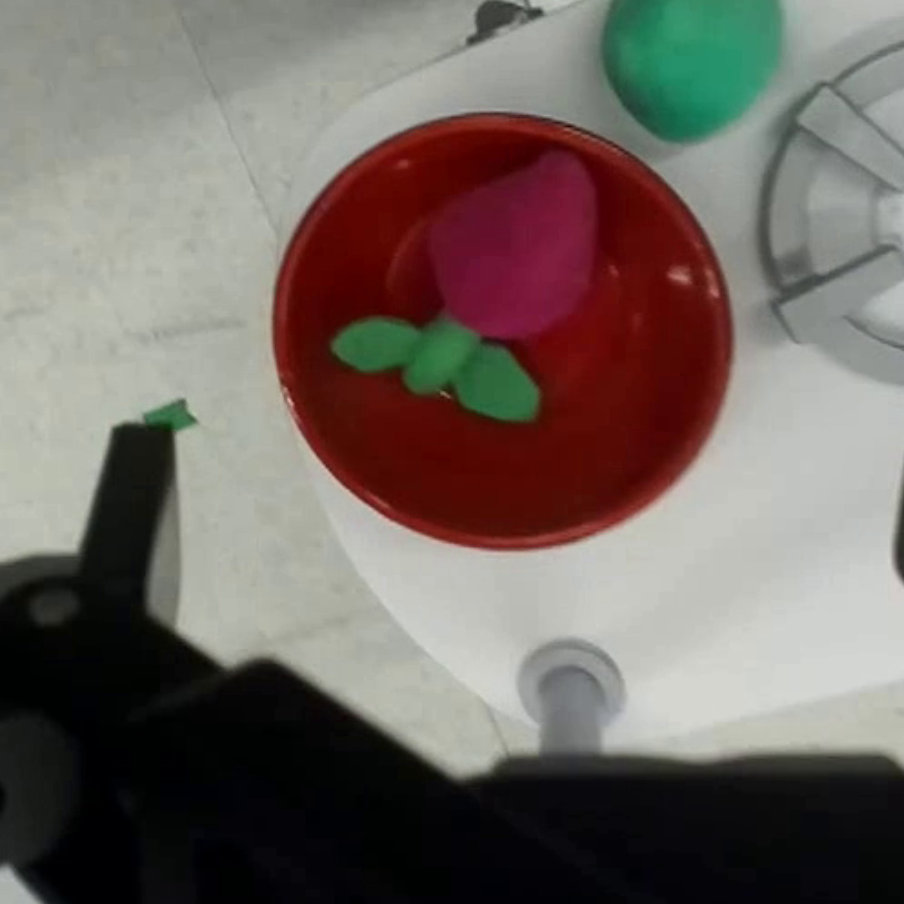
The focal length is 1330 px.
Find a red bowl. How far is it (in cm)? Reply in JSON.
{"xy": [495, 486], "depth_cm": 50.5}
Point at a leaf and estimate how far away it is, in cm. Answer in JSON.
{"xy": [495, 390], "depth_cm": 51.5}
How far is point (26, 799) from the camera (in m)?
0.114
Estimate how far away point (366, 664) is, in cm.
108.6
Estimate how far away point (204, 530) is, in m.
1.092
